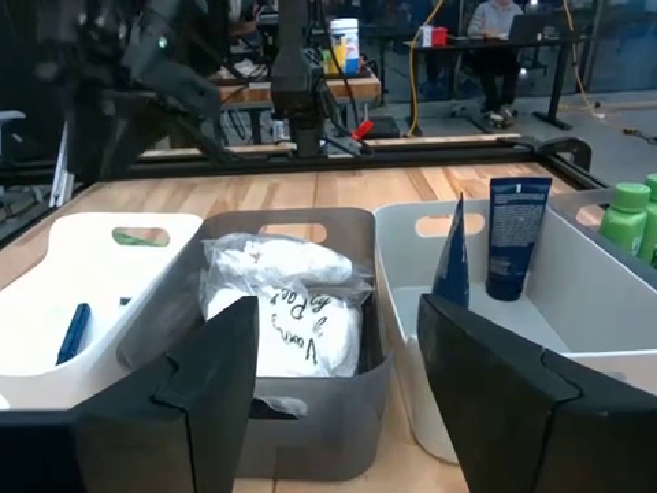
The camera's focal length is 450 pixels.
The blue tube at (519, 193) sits 33.8 cm from the camera.
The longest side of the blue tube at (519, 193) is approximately 10.1 cm.
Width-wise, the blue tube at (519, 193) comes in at 3.7 cm.
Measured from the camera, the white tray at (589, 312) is 29.7 cm away.
